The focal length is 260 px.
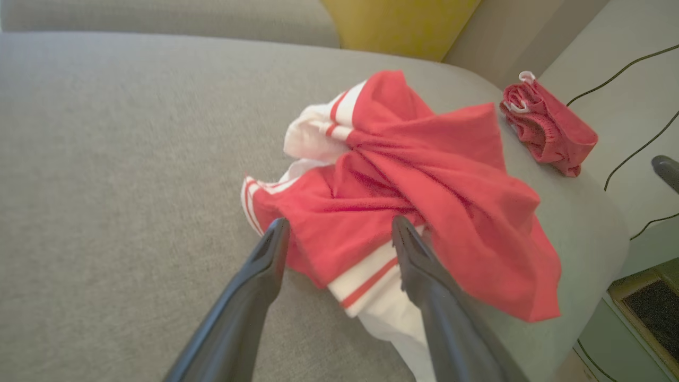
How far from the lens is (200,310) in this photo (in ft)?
0.446

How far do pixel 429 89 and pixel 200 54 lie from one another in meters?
0.313

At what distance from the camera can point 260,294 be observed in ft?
0.243

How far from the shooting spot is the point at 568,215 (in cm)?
33.9

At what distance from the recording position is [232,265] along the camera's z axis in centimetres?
15.3

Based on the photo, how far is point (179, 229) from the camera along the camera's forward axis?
0.153 m

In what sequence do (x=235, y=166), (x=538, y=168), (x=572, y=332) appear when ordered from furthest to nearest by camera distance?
(x=538, y=168), (x=572, y=332), (x=235, y=166)

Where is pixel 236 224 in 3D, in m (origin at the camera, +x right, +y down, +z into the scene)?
(-0.067, 0.014, 0.167)

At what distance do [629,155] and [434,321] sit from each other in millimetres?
872

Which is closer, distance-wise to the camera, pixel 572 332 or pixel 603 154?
pixel 572 332

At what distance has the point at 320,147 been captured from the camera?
151 millimetres

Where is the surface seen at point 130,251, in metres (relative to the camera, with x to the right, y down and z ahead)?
(-0.115, 0.027, 0.138)

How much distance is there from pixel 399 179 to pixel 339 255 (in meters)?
0.049

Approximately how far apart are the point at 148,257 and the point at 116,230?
0.025 metres

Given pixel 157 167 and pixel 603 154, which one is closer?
pixel 157 167

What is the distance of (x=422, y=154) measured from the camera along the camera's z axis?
0.133 m

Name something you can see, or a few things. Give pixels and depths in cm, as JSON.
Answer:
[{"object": "striped hem", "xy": [366, 276], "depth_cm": 11.4}]

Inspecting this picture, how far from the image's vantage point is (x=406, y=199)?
0.134 metres
